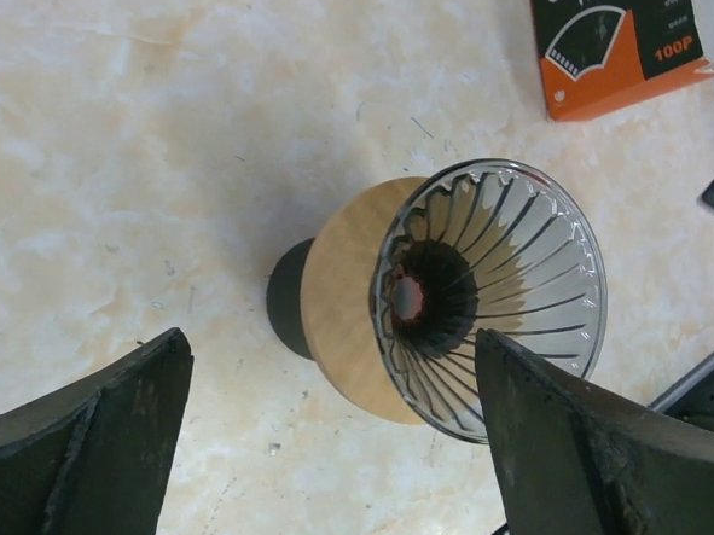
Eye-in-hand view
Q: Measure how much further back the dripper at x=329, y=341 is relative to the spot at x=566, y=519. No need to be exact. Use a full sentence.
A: Compared with the spot at x=566, y=519, the dripper at x=329, y=341 is farther from the lens by 6 inches.
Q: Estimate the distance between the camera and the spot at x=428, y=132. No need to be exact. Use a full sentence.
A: The camera depth at the spot at x=428, y=132 is 17 inches.
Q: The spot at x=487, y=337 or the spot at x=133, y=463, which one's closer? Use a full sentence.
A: Checking the spot at x=133, y=463 against the spot at x=487, y=337, the one with less depth is the spot at x=133, y=463.
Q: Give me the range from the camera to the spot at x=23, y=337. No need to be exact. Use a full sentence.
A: Measured from the camera, the spot at x=23, y=337 is 12 inches away.
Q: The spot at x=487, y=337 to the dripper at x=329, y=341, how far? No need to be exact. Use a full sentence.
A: The 3D distance between the spot at x=487, y=337 and the dripper at x=329, y=341 comes to 4 inches.
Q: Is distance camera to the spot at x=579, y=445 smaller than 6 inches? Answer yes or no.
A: yes
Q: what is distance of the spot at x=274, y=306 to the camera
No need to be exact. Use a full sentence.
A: The distance from the camera to the spot at x=274, y=306 is 14 inches.
